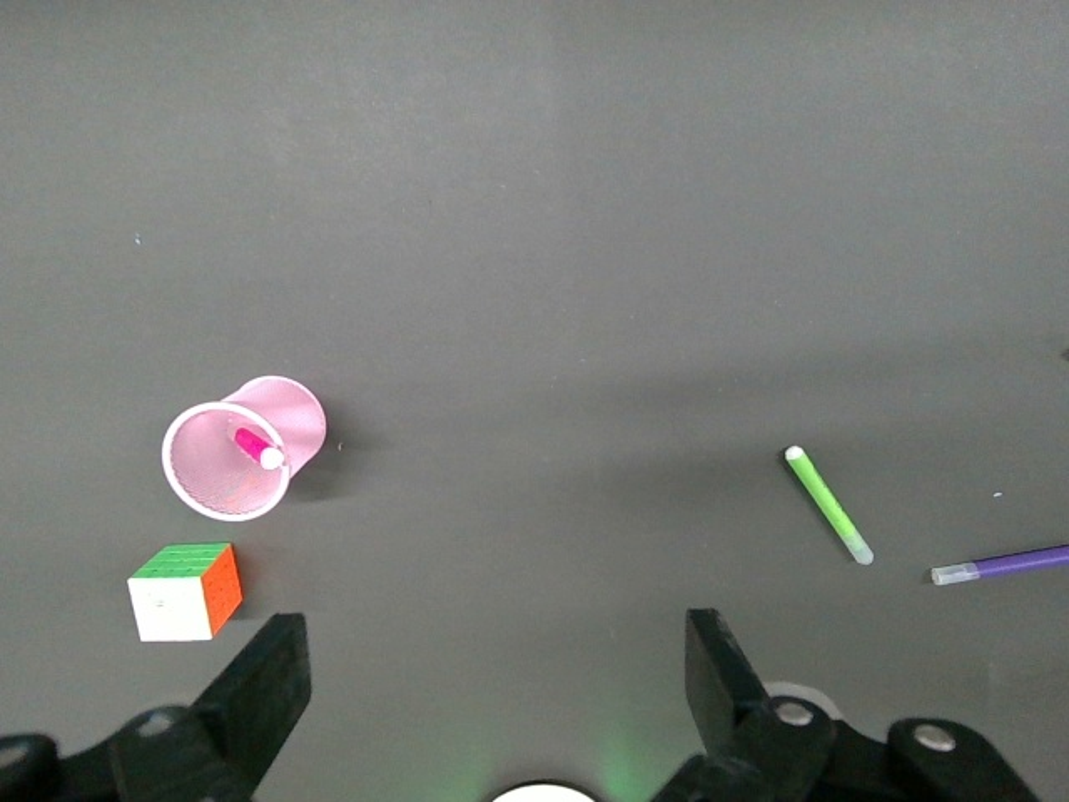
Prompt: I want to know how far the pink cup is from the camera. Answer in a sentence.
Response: Measured from the camera, the pink cup is 526 millimeters away.

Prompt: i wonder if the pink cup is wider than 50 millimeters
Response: yes

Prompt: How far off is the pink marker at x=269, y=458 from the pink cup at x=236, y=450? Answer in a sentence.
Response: The vector from the pink cup at x=236, y=450 to the pink marker at x=269, y=458 has a length of 105 millimeters.

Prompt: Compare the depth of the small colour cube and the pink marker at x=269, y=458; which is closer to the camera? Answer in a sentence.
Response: Checking the small colour cube against the pink marker at x=269, y=458, the one with less depth is the pink marker.

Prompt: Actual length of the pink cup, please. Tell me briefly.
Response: The length of the pink cup is about 124 millimeters.

